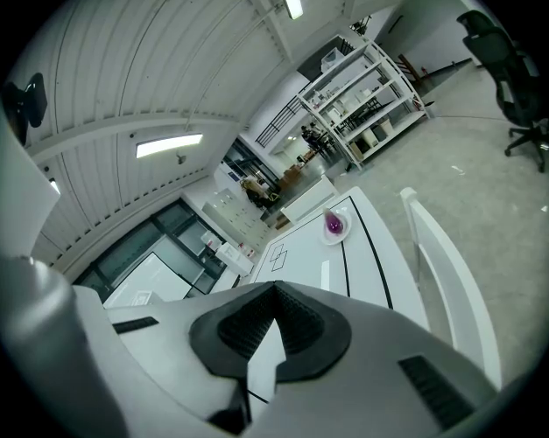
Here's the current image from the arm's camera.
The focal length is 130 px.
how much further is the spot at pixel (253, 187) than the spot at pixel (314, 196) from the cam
approximately 3.1 m
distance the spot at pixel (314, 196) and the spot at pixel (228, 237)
approximately 2.8 m
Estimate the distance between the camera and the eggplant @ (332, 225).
approximately 0.4 m
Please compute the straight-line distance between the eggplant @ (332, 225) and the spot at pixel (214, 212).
approximately 2.9 m
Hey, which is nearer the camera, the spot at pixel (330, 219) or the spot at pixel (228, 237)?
the spot at pixel (330, 219)
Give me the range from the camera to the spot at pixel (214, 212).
approximately 2.8 m
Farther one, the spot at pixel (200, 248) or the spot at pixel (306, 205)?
the spot at pixel (200, 248)
